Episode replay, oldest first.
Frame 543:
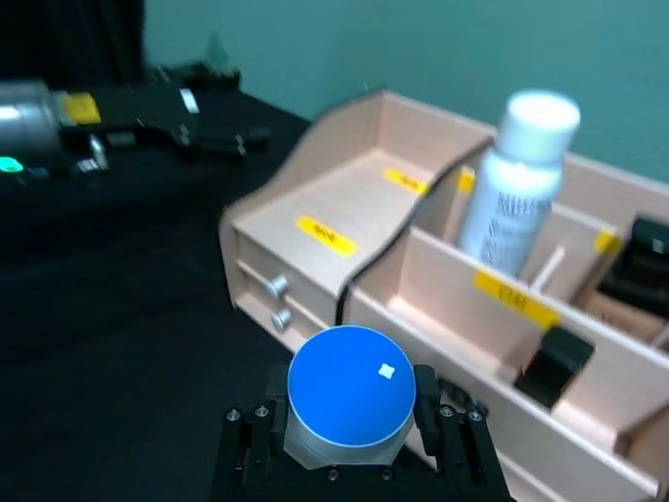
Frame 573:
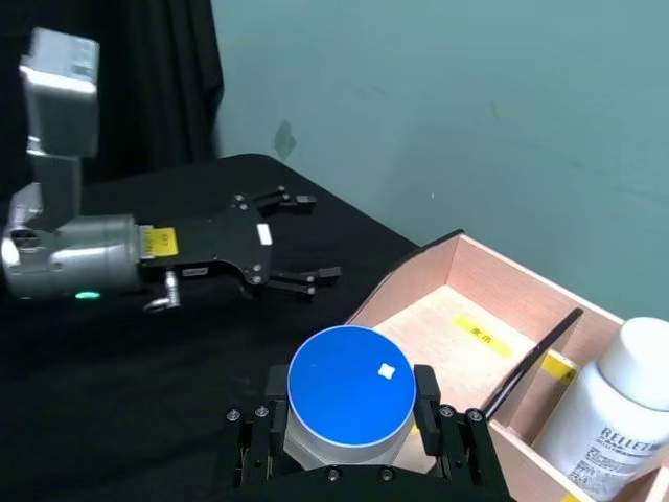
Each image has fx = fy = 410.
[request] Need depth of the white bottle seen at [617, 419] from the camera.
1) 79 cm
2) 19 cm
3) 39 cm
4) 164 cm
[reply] 2
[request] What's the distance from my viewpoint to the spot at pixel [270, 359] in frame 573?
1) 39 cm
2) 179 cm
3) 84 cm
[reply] 1
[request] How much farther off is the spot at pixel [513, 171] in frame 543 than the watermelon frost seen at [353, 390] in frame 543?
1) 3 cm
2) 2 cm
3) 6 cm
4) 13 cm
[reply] 3
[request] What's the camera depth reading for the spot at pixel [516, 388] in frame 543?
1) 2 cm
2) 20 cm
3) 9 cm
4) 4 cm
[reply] 2
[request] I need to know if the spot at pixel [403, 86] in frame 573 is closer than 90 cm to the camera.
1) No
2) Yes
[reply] 2
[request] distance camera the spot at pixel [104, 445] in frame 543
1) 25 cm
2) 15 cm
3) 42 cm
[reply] 1
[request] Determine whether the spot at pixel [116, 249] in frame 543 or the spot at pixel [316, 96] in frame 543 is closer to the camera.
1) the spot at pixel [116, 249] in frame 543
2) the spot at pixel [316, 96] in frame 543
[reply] 1
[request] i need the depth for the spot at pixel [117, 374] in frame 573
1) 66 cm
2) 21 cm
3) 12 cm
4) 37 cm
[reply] 4
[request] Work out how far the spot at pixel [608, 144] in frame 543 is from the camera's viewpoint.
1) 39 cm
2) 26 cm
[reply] 1
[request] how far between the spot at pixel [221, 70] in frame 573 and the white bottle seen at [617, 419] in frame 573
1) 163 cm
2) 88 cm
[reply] 2
